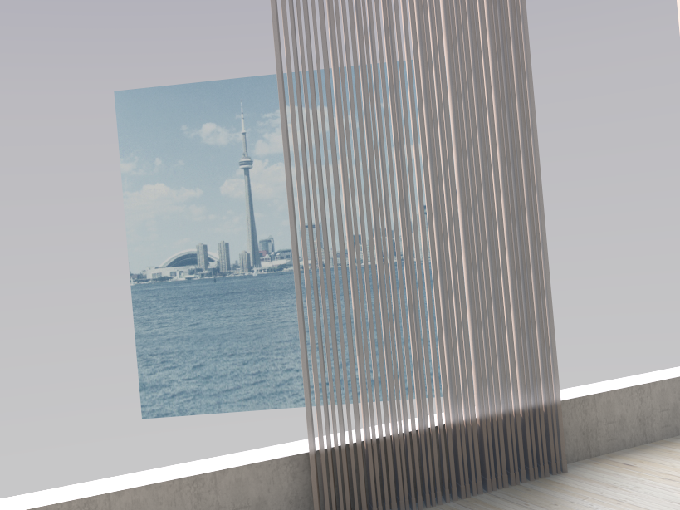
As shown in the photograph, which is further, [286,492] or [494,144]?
[494,144]

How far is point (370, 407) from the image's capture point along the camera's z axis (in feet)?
8.31

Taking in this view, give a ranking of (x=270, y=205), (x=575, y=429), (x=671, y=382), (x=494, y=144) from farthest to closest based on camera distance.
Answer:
(x=270, y=205) > (x=671, y=382) > (x=575, y=429) > (x=494, y=144)

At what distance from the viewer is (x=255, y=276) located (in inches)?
1275

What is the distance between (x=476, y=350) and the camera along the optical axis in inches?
108

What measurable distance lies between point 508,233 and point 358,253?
67 centimetres

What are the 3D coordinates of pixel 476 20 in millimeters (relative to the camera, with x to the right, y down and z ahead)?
(519, -895, 2845)

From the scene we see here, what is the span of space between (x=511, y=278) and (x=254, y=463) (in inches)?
47.6

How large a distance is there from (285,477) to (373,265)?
2.56 feet

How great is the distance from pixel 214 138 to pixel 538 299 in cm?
3083

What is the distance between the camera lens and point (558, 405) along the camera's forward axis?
9.58 feet

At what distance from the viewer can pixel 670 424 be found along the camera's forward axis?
331 centimetres

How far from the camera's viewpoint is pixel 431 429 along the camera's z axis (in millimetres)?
2649

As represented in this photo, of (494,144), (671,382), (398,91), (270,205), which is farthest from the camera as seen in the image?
(270,205)

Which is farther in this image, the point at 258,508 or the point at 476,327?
the point at 476,327

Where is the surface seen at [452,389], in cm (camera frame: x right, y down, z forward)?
(41, 49, 269)

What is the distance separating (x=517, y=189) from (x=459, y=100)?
42 centimetres

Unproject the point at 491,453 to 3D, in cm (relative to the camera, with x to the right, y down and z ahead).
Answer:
(57, 74, 275)

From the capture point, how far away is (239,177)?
3252cm

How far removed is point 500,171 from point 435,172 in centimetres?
33

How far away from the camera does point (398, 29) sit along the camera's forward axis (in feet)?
8.78

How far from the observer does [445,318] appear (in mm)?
2709

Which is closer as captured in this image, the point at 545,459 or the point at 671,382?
the point at 545,459
